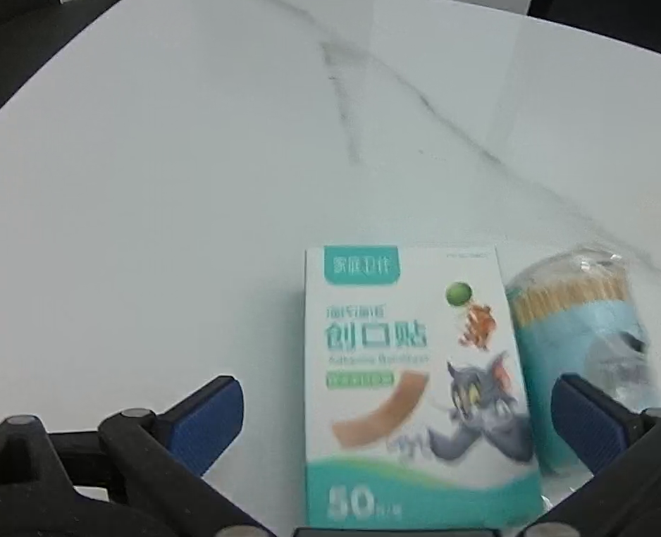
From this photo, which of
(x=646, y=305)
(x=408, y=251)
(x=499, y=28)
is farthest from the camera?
(x=499, y=28)

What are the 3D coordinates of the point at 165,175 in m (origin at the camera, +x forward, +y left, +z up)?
(0.252, 0.083, 0.046)

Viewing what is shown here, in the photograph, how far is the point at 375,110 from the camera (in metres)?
0.28

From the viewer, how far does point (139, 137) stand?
268mm

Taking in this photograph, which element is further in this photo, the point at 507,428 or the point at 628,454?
the point at 507,428

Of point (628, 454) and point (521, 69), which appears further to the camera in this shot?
point (521, 69)

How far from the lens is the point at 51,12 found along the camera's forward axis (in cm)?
89.7

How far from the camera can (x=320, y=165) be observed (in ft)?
0.83

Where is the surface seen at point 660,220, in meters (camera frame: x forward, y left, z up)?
(0.236, -0.171, 0.025)

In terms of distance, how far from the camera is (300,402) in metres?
0.19

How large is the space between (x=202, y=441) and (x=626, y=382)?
0.12 meters

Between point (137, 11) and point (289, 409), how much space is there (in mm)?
326

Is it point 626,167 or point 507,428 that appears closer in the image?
point 507,428

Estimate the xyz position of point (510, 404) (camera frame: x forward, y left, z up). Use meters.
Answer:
(0.153, -0.055, -0.042)

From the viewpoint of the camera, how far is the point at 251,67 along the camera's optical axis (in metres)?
0.30

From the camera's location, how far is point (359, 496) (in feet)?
0.45

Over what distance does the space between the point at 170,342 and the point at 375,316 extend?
0.280ft

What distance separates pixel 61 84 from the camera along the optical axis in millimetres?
303

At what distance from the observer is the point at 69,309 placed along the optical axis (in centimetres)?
20.9

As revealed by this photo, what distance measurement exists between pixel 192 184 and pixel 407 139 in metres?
0.11

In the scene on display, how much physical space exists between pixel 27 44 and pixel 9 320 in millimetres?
891

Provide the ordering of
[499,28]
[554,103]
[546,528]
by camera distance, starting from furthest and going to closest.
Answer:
[499,28] > [554,103] > [546,528]

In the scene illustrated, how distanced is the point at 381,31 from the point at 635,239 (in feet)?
0.69
